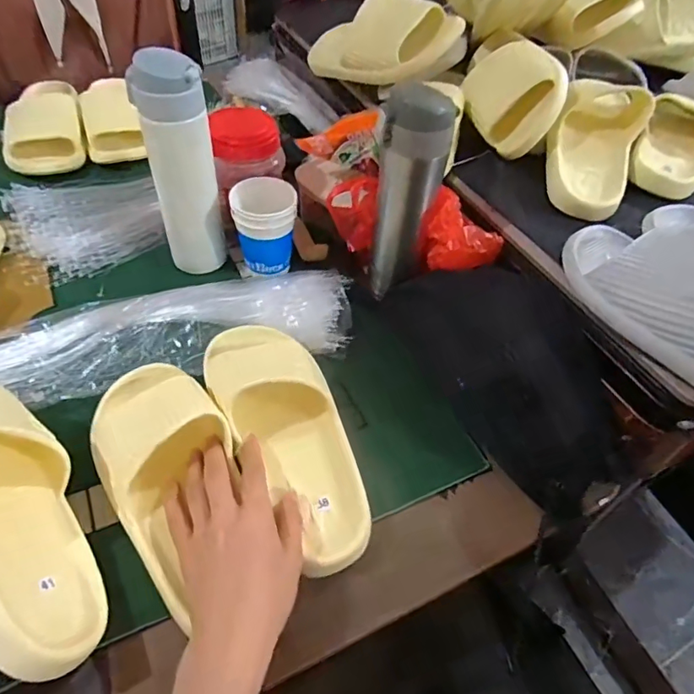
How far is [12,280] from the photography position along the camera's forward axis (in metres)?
0.57

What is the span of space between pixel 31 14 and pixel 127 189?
42.9 cm

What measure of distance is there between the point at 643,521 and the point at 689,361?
94.0 centimetres

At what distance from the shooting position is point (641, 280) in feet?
1.42

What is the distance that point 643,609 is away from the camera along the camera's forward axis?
1.06 m

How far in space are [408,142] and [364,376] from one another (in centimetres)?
22.7

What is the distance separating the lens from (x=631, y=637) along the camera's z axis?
1.00 m

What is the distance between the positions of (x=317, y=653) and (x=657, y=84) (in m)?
0.83

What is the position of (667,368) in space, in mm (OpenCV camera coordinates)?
(262, 18, 414)

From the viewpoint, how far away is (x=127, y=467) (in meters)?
0.38

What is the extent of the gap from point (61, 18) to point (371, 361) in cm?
83.5

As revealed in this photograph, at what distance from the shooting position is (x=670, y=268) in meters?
0.43

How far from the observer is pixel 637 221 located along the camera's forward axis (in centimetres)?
52.9

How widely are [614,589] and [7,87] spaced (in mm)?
1578

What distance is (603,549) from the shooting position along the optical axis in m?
1.10

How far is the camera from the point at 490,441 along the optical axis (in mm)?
461

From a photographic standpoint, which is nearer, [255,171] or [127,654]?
[127,654]

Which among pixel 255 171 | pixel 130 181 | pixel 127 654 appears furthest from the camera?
pixel 130 181

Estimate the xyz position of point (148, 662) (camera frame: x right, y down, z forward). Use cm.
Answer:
(-13.7, 21.7, 34.9)

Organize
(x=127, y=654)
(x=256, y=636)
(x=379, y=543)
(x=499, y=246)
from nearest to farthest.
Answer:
(x=256, y=636), (x=127, y=654), (x=379, y=543), (x=499, y=246)

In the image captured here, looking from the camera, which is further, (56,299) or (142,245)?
(142,245)

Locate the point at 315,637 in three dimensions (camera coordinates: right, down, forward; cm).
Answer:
(-2.2, 20.4, 35.6)

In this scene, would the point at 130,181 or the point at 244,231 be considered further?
the point at 130,181
